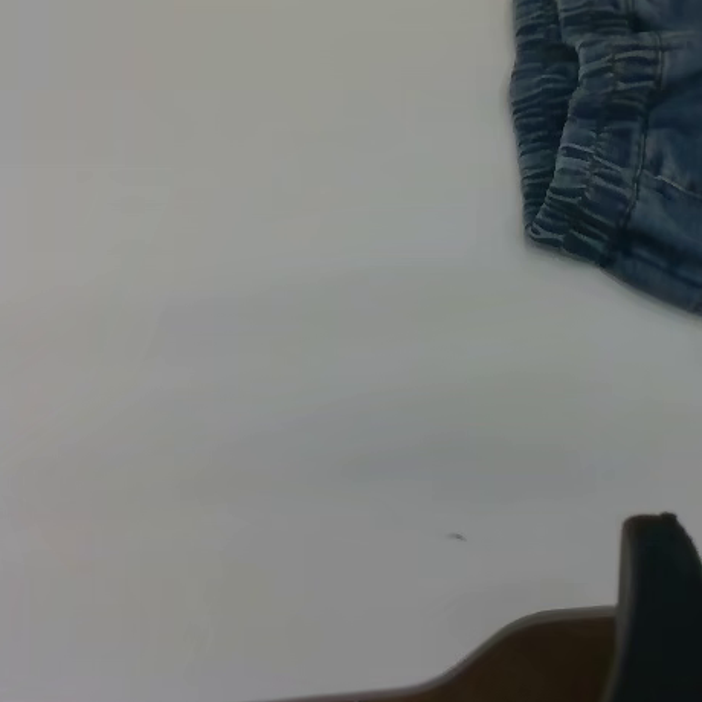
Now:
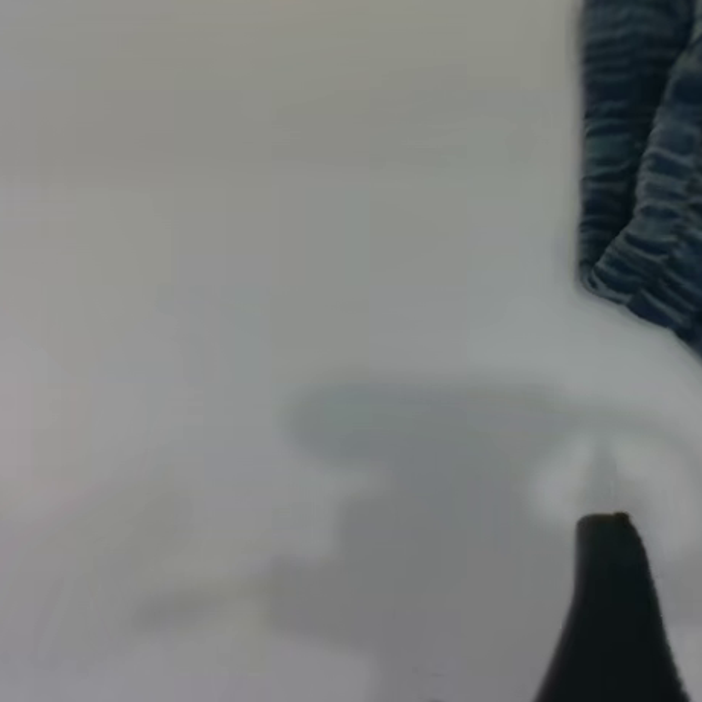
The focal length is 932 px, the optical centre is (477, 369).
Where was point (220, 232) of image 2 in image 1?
[272, 240]
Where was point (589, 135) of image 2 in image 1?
[523, 154]
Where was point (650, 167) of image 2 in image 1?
[563, 154]
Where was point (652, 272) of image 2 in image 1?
[575, 216]
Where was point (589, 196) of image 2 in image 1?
[527, 188]
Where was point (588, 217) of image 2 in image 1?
[529, 200]
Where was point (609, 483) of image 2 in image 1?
[567, 368]
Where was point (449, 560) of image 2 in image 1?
[452, 427]
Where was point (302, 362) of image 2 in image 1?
[334, 311]
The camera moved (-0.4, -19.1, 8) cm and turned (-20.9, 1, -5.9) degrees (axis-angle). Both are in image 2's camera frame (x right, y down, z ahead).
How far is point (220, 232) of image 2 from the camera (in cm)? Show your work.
Same point in image 1: (272, 240)
Lens distortion: small
With the camera's turn undone = (272, 240) rotated by (20.9, -1, 5.9) degrees = (261, -170)
Parallax in y = -170 - 232 = -402 px
Pixels from centre = -170 - 369 = -539 px
Depth = (focal length * move down - pixels from centre * move ahead) / parallax = (932 * (-19.1) - (-539) * 8) / (-402) = (-17801.2 - (-4312)) / (-402) = -13489.2 / (-402) = 33.6 cm
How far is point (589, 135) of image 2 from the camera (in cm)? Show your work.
Same point in image 1: (523, 154)
Lens distortion: small
With the camera's turn undone = (523, 154) rotated by (20.9, -1, 5.9) degrees = (558, -249)
Parallax in y = -249 - 135 = -384 px
Pixels from centre = -249 - 369 = -618 px
Depth = (focal length * move down - pixels from centre * move ahead) / parallax = (932 * (-19.1) - (-618) * 8) / (-384) = (-17801.2 - (-4944)) / (-384) = -12857.2 / (-384) = 33.5 cm
